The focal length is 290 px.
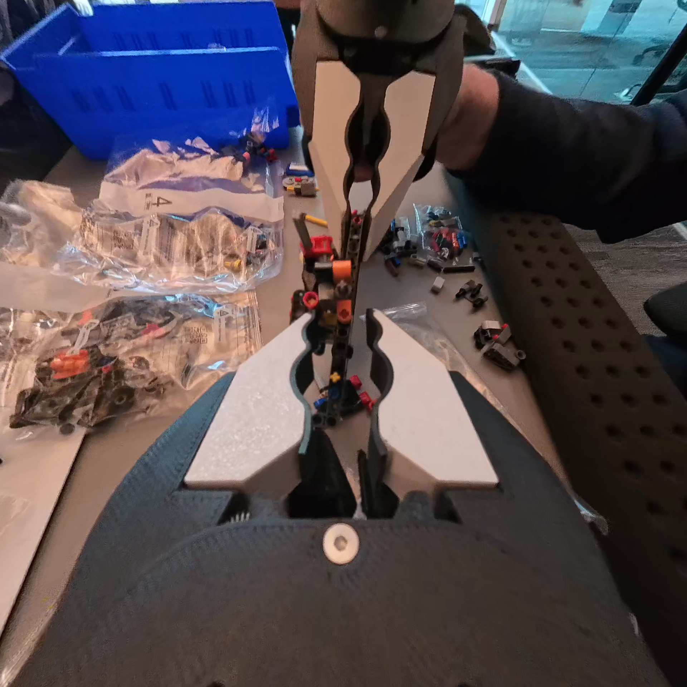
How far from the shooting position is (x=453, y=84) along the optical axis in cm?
15.3

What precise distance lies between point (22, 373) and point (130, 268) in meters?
0.110

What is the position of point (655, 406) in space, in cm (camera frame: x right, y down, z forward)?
(21.2, 4.3, 19.6)

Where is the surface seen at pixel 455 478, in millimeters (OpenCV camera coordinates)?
(25, 30, 63)

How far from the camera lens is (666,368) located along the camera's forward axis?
0.338 m

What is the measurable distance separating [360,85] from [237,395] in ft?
0.564

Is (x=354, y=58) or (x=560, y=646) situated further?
(x=354, y=58)

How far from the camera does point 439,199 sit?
1.136ft

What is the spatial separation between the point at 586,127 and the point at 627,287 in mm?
1458

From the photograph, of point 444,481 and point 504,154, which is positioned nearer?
point 444,481

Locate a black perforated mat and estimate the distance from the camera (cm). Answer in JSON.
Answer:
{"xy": [594, 371], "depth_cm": 20.8}

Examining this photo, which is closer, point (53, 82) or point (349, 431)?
point (349, 431)

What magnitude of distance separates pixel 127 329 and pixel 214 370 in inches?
3.19

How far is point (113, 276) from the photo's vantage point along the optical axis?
248 millimetres

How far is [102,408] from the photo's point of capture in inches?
7.88

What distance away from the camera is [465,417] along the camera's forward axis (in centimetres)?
7.7

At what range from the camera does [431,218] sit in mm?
320

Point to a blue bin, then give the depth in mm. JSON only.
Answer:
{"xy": [149, 74], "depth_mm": 311}

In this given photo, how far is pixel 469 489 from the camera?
0.062 meters
